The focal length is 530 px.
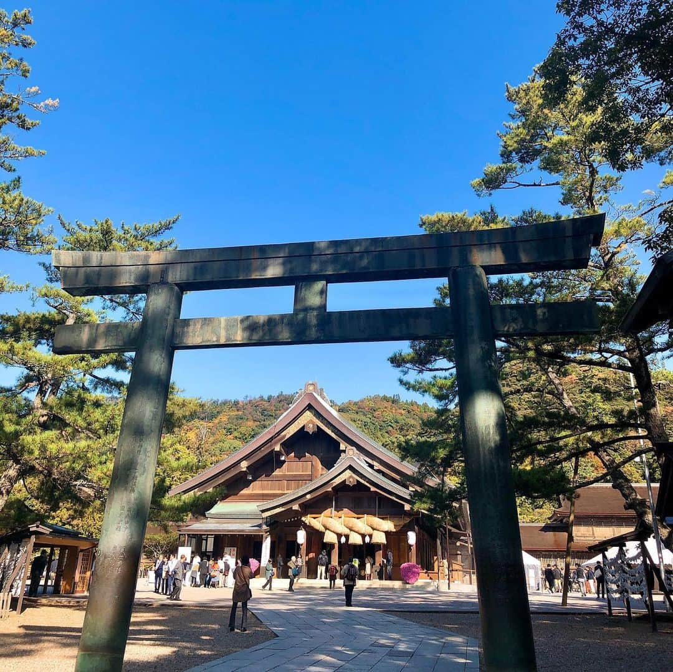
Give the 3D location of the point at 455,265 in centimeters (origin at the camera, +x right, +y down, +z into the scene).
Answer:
(136, -80, 606)

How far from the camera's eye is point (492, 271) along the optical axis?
20.3ft

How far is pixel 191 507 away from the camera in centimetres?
1316

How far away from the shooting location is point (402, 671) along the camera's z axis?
6.67 metres

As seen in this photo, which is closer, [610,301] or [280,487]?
[610,301]

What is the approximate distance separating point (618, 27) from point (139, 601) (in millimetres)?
17183

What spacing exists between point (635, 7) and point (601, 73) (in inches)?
36.9

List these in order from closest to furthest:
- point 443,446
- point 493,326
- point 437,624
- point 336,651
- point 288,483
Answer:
point 493,326
point 336,651
point 437,624
point 443,446
point 288,483

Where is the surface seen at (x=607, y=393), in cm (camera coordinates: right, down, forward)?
(661, 141, 1294)

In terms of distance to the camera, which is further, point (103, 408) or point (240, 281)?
point (103, 408)

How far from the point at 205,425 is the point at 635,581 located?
170ft

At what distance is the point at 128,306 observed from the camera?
15.9m

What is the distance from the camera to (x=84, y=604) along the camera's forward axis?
14.7m

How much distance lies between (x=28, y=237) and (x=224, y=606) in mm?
11469

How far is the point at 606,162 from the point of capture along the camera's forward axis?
41.3 feet

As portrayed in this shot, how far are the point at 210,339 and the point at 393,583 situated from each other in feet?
60.1

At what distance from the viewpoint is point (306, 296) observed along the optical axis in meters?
6.34

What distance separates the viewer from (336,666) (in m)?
7.02

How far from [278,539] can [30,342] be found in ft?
47.7

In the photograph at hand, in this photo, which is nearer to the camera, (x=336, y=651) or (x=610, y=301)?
(x=336, y=651)

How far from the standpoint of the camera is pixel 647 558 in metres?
11.0

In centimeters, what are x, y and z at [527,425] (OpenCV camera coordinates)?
(393, 184, 1095)

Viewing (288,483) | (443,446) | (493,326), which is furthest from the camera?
(288,483)
